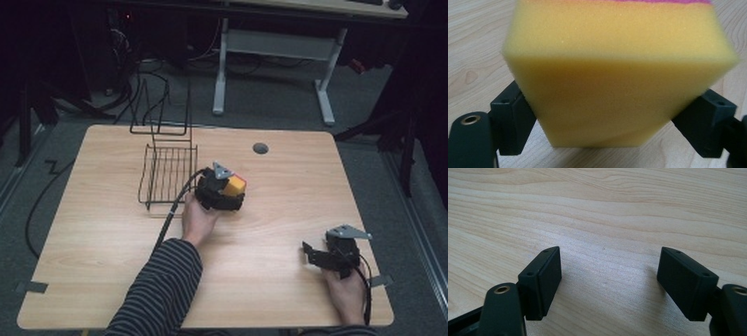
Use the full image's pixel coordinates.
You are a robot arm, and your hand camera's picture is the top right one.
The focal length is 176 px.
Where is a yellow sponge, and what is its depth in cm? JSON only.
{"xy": [615, 55], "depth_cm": 4.5}
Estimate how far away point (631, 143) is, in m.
0.116
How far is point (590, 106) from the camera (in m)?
0.067
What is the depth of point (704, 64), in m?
0.046
